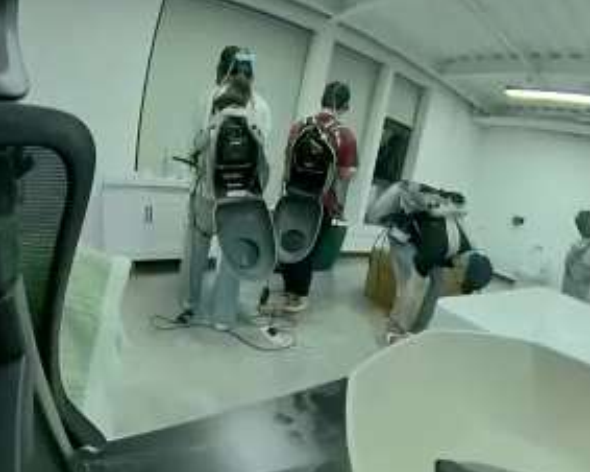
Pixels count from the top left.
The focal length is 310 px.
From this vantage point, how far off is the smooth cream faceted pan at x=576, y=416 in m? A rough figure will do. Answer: 0.2m
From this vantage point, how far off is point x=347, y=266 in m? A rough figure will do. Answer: 3.6m
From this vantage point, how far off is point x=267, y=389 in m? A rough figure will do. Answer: 1.4m
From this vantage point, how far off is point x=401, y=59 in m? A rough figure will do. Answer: 3.8m
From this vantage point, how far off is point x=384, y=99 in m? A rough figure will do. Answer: 3.9m
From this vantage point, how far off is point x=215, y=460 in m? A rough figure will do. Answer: 0.2m
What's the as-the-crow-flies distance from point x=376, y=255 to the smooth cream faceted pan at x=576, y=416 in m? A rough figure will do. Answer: 2.4m
